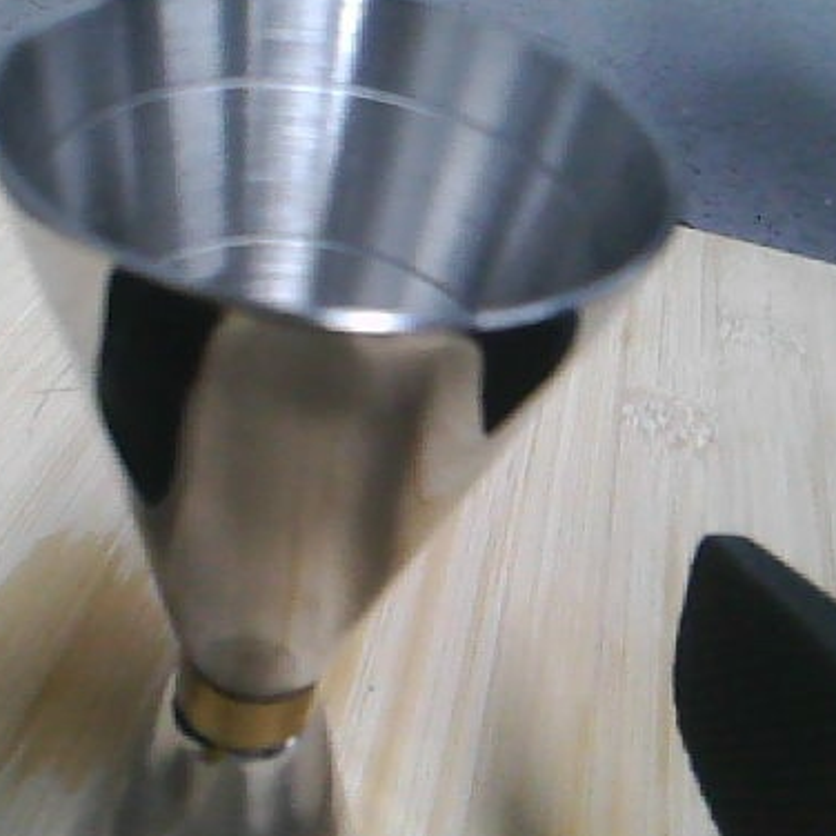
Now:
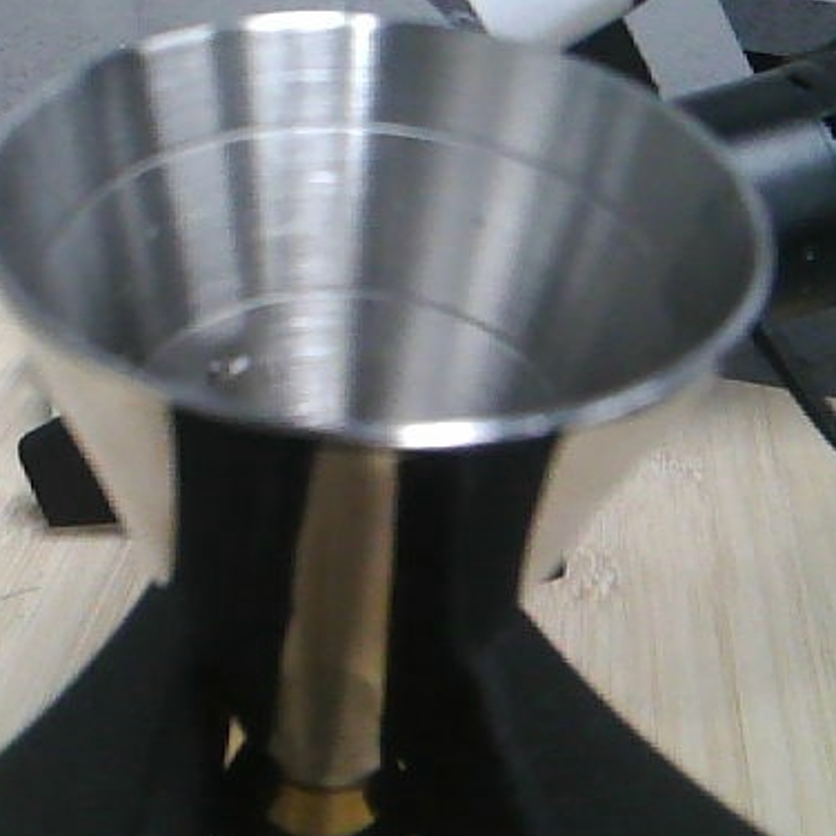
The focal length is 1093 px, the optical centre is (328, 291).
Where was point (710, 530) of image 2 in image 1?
[811, 398]
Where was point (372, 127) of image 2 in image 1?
moved
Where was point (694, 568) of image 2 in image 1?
[794, 430]
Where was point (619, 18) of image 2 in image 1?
moved
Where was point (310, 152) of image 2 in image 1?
moved
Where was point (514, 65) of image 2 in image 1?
moved
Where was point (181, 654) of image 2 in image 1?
on the gripper
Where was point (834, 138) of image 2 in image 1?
moved
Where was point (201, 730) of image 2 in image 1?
on the gripper
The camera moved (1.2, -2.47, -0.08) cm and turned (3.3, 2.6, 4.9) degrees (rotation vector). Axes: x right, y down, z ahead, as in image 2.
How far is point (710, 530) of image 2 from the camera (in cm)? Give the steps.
In image 1: (811, 398)
Lens distortion: small
With the camera's turn undone = (811, 398) rotated by (-3.3, -2.6, -4.9) degrees = (766, 420)
Shift in y = 420 − 530 = -110 px
Pixels from centre = 420 − 291 = 129 px
Depth = (focal length × move down − pixels from centre × move ahead) ÷ shift = (1093 × (-2.47) − 129 × (-0.08)) ÷ (-110) = (-2699.71 − (-10.32)) ÷ (-110) = -2689.39 ÷ (-110) = 24.4 cm
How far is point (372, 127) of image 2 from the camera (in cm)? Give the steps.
In image 1: it moved, so can't triangulate
Depth by eye ≈ 8.8 cm
